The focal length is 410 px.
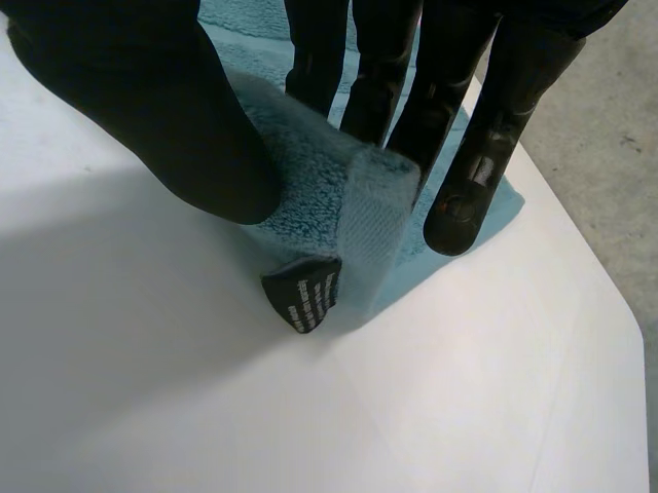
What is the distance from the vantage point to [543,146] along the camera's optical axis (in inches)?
22.77

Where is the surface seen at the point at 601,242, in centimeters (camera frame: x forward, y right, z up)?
(57.0, 39.2, 0.0)

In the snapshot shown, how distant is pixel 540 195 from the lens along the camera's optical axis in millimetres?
544

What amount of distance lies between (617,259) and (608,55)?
27.1 cm

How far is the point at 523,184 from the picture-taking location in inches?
20.79

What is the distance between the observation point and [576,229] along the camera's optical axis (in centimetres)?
56.8

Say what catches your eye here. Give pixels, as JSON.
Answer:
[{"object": "small black tag", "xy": [300, 293]}]

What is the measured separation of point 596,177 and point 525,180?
0.105 m

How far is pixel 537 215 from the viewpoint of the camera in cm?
50.4

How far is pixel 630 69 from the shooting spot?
0.499 meters

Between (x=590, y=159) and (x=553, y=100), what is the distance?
0.096 m

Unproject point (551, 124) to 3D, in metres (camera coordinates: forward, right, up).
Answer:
(0.565, 0.318, 0.167)

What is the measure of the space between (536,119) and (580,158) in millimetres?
81

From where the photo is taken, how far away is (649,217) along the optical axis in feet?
1.735

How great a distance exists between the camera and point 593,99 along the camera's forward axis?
52.9 centimetres
